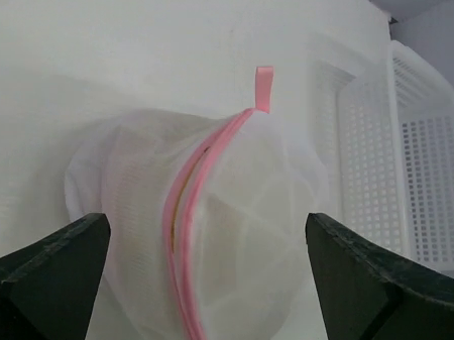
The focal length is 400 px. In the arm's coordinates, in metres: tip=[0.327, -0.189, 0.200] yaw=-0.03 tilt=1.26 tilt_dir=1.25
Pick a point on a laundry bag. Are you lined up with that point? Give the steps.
Laundry bag: pixel (197, 192)
Where the gripper would land if it went straight down: (40, 245)
Error right in the picture ~ 0.018 m
Error up in the picture ~ 0.016 m
Picture right, in the arm's axes = (cos(yaw), sin(yaw)) = (cos(-0.03), sin(-0.03)) = (1.000, -0.030)
Picture up, in the arm's axes = (-sin(yaw), cos(yaw)) = (0.030, 1.000)
Move = error right * picture right + error up * picture up = 0.018 * (1.000, -0.030) + 0.016 * (0.030, 1.000) = (0.018, 0.015) m
New position = tip + move = (0.327, -0.189) + (0.018, 0.015) = (0.345, -0.174) m
Length of the move = sqrt(0.018**2 + 0.015**2) = 0.023 m
Lined up (within 0.02 m)? 0.023 >= 0.02, so no
